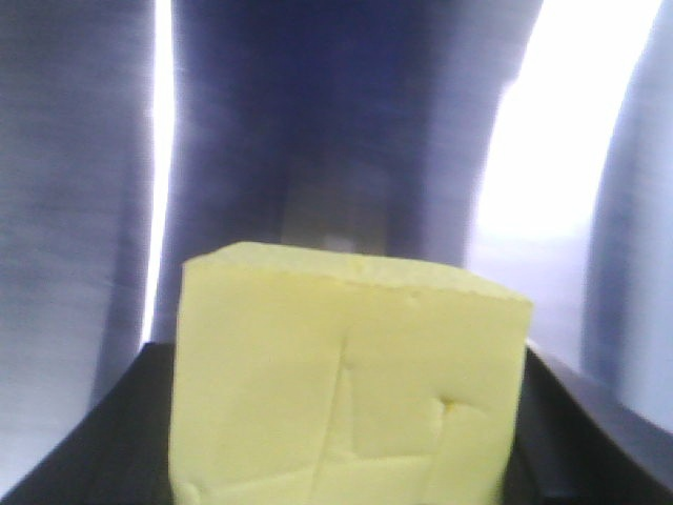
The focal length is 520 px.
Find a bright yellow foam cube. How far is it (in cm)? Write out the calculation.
Position in the image: (344, 379)
Opposite edges: (175, 370), (517, 397)
Apparent span = √((517 - 175)² + (397 - 370)²) = 343 px
Real span ≈ 5.4 cm
Distance = focal length · real span / apparent span = 520 · 5.4 / 343 = 8.2 cm
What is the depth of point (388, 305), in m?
0.08
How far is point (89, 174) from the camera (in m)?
0.21
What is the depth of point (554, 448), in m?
0.08
